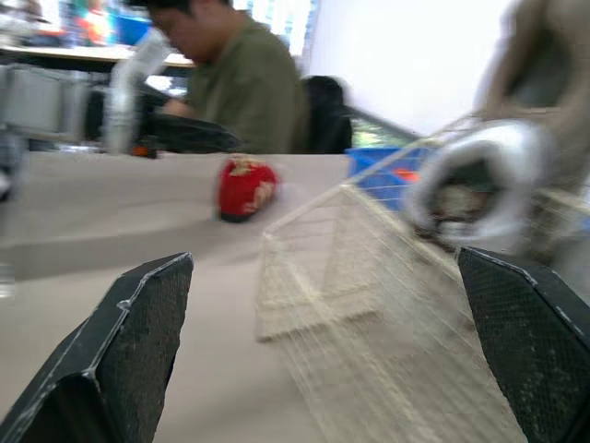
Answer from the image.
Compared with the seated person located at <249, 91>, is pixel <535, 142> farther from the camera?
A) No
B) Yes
A)
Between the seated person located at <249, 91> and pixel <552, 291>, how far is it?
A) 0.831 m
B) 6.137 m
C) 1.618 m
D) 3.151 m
A)
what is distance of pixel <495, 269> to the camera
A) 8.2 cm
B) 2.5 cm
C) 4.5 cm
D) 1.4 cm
A)
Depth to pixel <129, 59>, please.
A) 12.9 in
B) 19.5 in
A)
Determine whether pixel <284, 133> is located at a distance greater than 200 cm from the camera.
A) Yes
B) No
B)
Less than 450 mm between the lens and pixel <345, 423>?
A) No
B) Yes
B)
